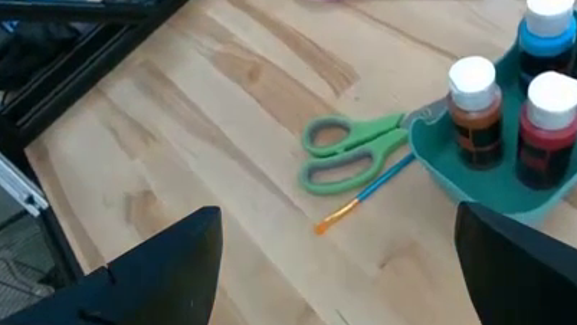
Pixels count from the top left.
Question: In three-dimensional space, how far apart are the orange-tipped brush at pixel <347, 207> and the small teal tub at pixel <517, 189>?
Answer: 127 mm

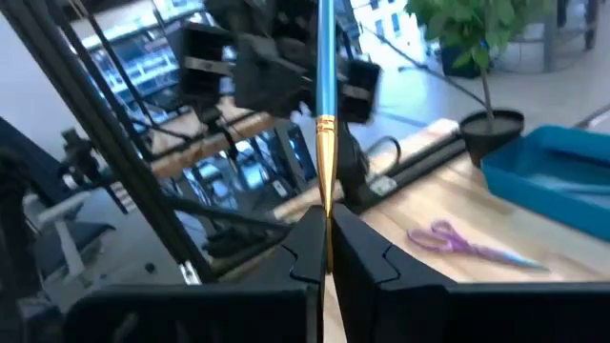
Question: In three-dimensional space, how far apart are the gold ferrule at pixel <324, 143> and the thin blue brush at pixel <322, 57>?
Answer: 36 mm

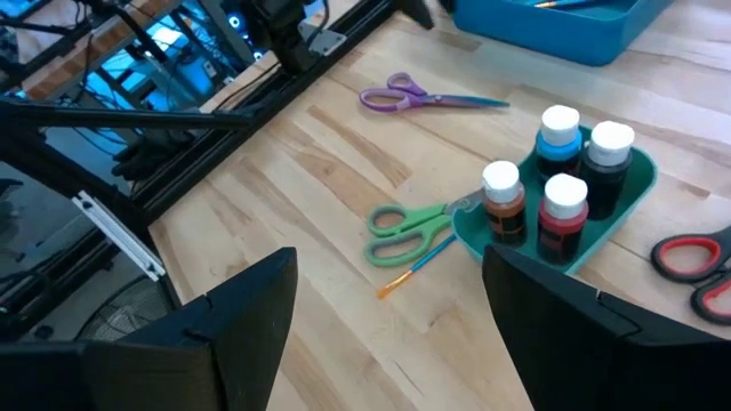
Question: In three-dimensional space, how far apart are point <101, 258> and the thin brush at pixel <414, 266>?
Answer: 482 mm

